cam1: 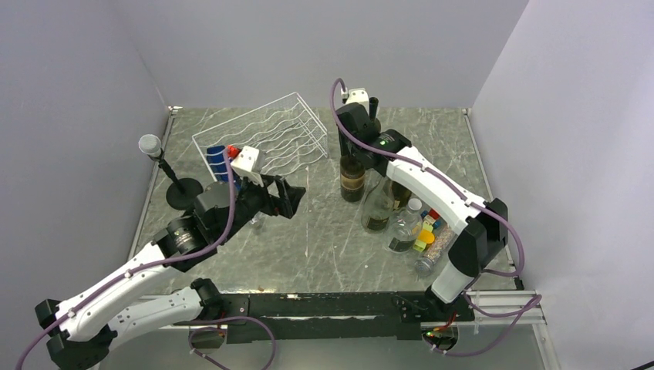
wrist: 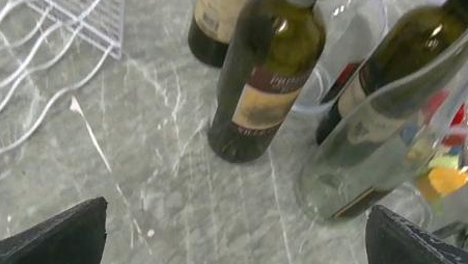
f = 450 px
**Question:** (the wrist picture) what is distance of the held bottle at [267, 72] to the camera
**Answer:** 36cm

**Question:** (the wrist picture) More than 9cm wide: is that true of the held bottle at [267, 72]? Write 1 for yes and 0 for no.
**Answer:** 0

